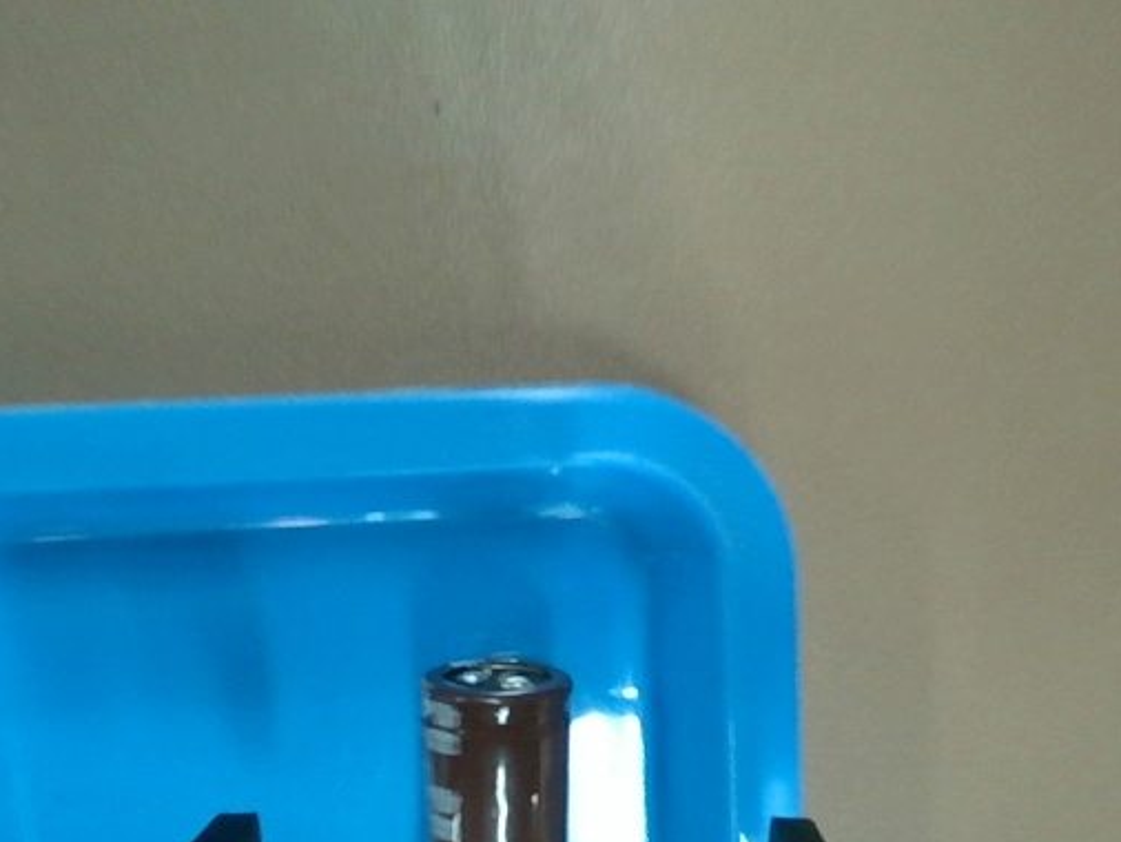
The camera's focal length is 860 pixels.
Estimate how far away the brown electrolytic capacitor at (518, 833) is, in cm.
16.6
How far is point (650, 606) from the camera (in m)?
0.18
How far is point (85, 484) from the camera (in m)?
0.14
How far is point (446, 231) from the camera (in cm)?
17.6
